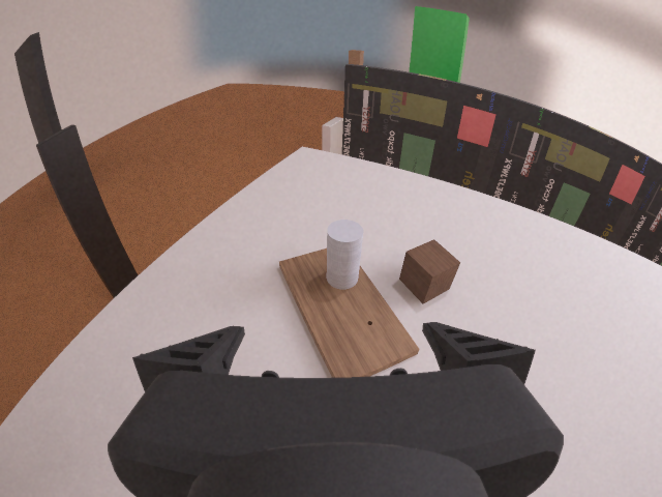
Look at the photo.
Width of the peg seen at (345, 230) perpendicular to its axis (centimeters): 3.1
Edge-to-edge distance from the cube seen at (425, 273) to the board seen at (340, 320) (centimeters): 3.2
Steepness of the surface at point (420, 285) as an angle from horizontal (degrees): 90
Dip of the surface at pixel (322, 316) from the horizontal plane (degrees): 0
